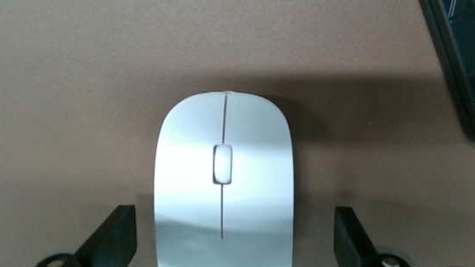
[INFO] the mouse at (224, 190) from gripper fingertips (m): 0.037
